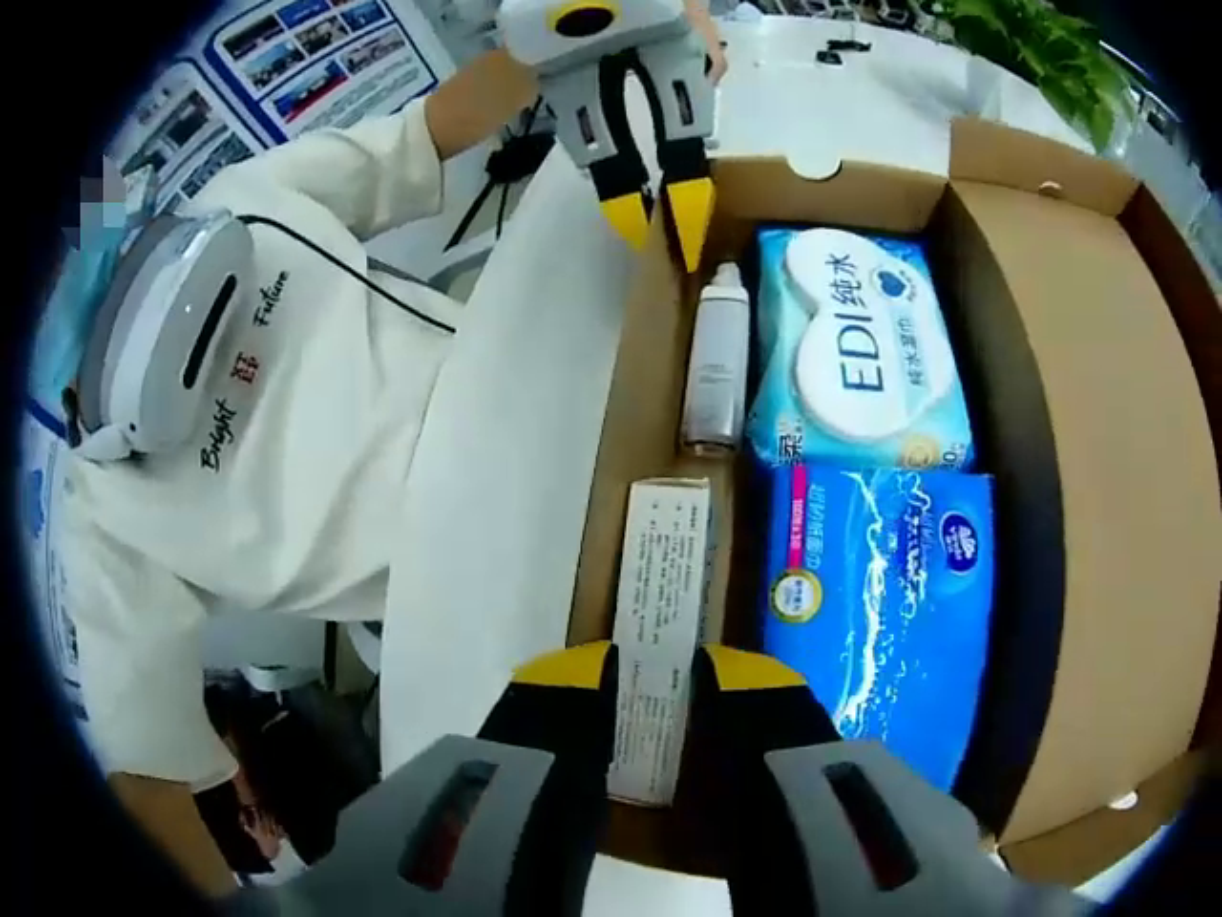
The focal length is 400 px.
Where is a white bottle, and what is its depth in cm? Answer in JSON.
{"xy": [715, 402], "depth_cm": 18.1}
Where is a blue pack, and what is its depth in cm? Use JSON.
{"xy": [860, 386], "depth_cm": 13.6}
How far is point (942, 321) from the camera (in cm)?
13.9
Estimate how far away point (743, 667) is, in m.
0.091
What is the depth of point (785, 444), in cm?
14.8
